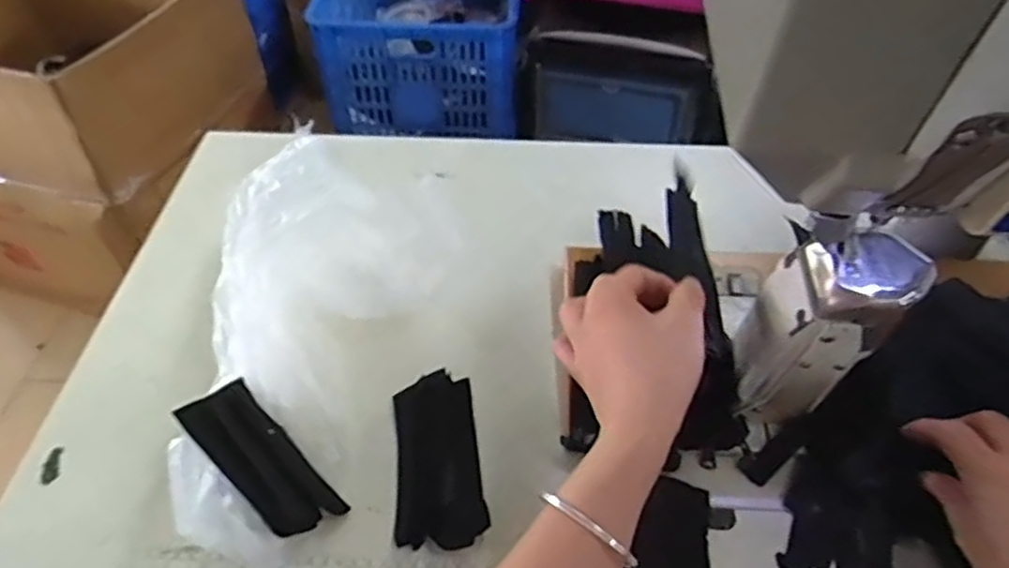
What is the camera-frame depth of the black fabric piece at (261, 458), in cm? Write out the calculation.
Edges: (204, 396), (315, 527)
True span across the view ≈ 12.0 cm
Span in pixels = sqrt((315 - 204)^2 + (527 - 396)^2) = 172 px
Focal length ≈ 700 px
Distance from the camera = focal length * true span / span in pixels = 700 * 12.0 / 172 = 48.8 cm
